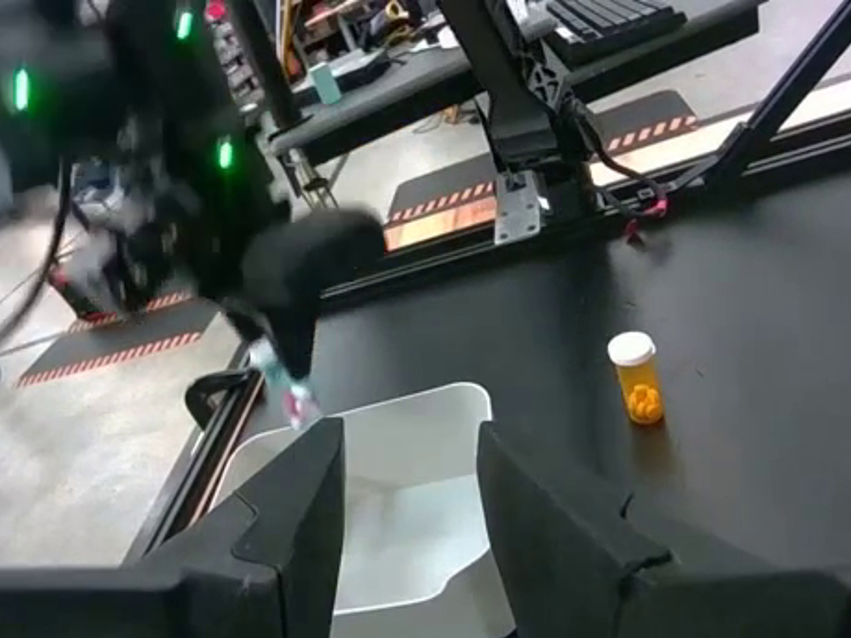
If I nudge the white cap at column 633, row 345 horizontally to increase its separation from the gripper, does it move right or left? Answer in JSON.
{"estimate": "right"}
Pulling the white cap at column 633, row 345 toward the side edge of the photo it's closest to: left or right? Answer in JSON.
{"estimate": "right"}
